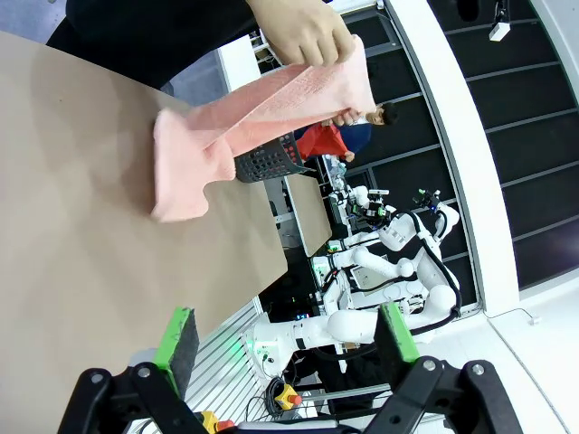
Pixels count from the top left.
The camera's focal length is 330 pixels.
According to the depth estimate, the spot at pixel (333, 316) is 1.08 meters from the camera.
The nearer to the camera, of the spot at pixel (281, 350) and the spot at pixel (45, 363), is the spot at pixel (45, 363).
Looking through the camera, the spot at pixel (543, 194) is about 3.86 meters away.
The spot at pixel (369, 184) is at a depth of 4.86 meters.
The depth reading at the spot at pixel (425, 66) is 4.13 meters.
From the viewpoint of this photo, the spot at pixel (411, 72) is 4.43 meters away.
